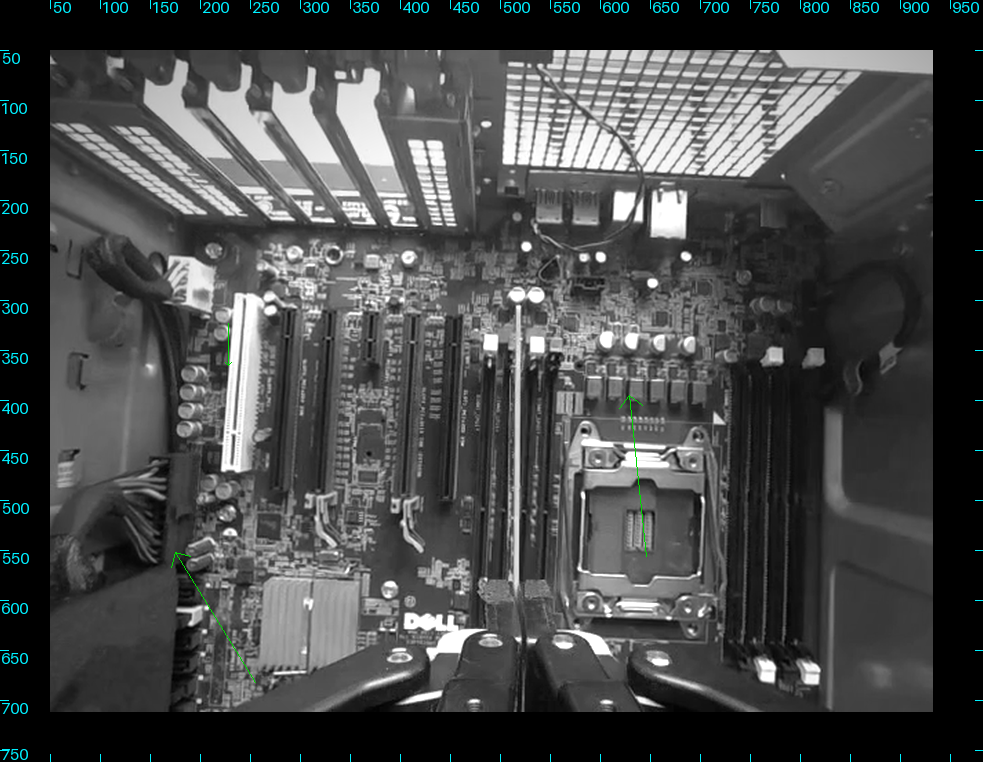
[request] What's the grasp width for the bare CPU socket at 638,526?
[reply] Just about 0.08 meters.
